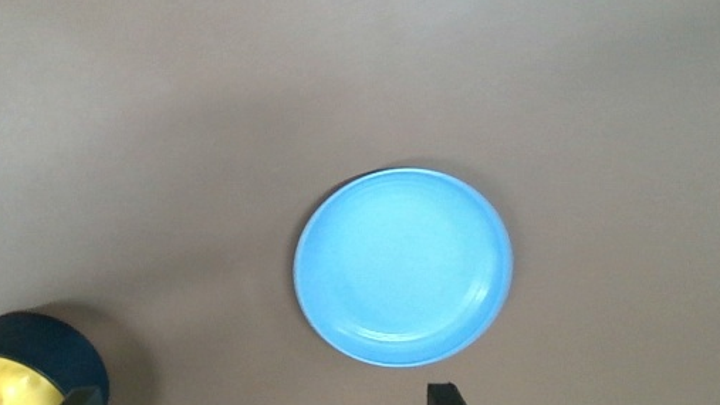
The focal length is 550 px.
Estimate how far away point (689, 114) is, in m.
0.485
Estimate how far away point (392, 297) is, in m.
0.527
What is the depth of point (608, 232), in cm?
51.5
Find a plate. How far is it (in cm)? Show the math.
Pixel: (404, 272)
Endpoints: (294, 267), (511, 267)
Size in the image = 511 - 294 = 217 px
Actual size ≈ 19.9 cm
Depth = focal length * actual size / size in the image = 550 * 19.9 / 217 = 50.4 cm
